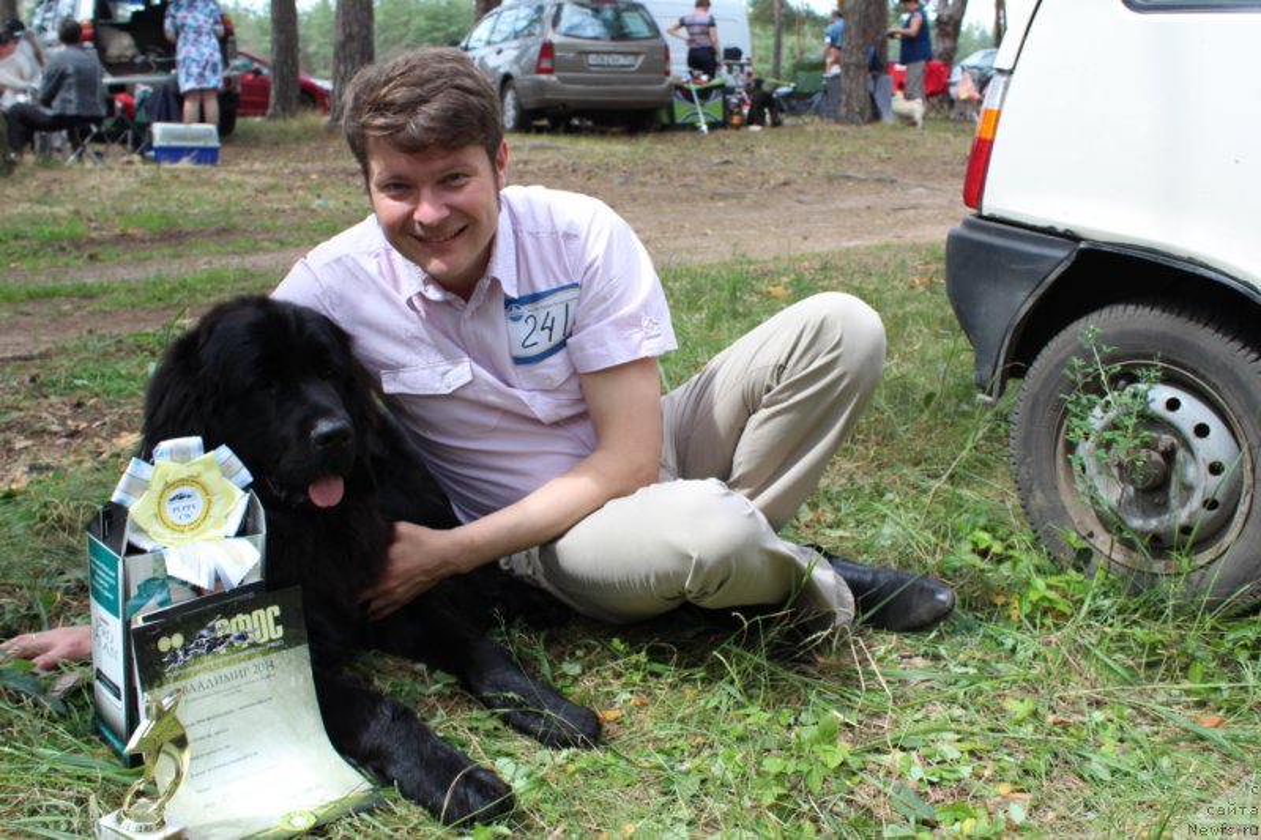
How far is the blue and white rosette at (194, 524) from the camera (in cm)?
206.6
